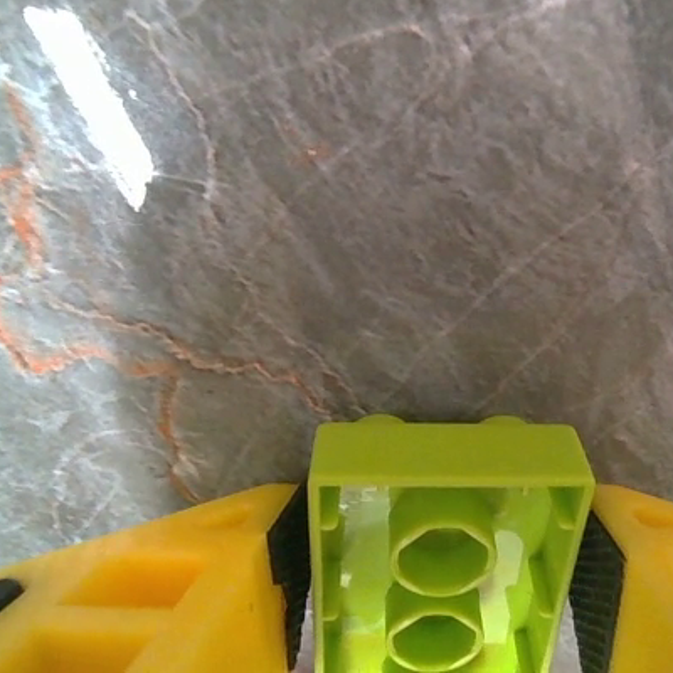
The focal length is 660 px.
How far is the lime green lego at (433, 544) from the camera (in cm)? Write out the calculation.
Real size ≈ 3.2 cm
Edge pixels: (312, 544), (577, 544)
Apparent size = 577 − 312 = 265 px
Distance from the camera = focal length × real size ÷ apparent size = 660 × 3.2 ÷ 265 = 8.0 cm
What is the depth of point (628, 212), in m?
0.074
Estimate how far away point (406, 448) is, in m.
0.077
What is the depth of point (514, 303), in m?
0.078
